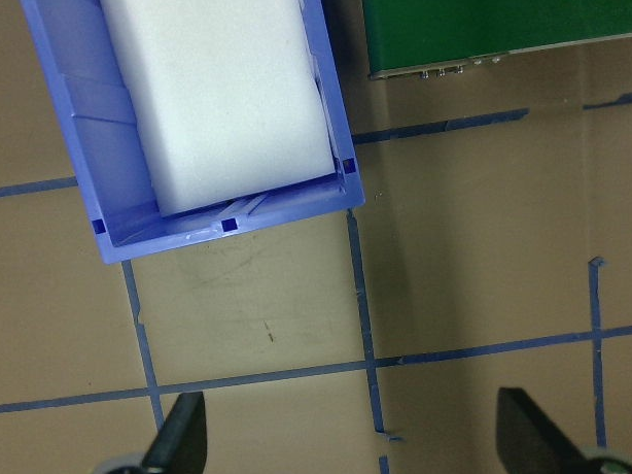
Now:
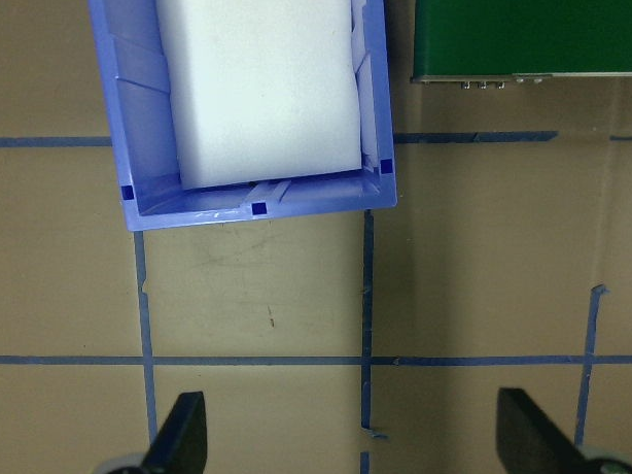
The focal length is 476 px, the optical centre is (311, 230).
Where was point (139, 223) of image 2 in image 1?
[114, 254]
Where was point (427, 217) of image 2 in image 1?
[410, 212]
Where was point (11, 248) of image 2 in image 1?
[6, 297]
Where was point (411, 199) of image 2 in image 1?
[391, 196]
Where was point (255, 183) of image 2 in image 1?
[232, 201]
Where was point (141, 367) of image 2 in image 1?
[148, 398]
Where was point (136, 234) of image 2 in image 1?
[124, 267]
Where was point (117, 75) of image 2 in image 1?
[73, 113]
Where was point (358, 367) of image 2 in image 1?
[363, 371]
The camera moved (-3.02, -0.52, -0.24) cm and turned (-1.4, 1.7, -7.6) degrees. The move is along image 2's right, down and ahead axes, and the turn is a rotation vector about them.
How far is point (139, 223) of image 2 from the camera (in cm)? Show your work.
Same point in image 1: (114, 254)
Lens distortion: small
With the camera's turn undone = (114, 254) rotated by (1.4, -1.7, 7.6) degrees = (97, 215)
Disparity in x = 97 - 139 = -42 px
Pixels from centre = 97 - 311 = -214 px
Depth = (focal length × move right - pixels from centre × move ahead) / disparity = (476 × (-3.02) - (-214) × (-0.24)) / (-42) = (-1437.52 - 51.36) / (-42) = -1488.88 / (-42) = 35.4 cm
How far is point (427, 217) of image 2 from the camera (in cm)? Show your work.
Same point in image 1: (410, 212)
Lens distortion: small
With the camera's turn undone = (410, 212) rotated by (1.4, -1.7, 7.6) degrees = (398, 213)
Disparity in x = 398 - 427 = -29 px
Pixels from centre = 398 - 311 = 87 px
Depth = (focal length × move right - pixels from centre × move ahead) / disparity = (476 × (-3.02) - 87 × (-0.24)) / (-29) = (-1437.52 - (-20.88)) / (-29) = -1416.64 / (-29) = 48.8 cm
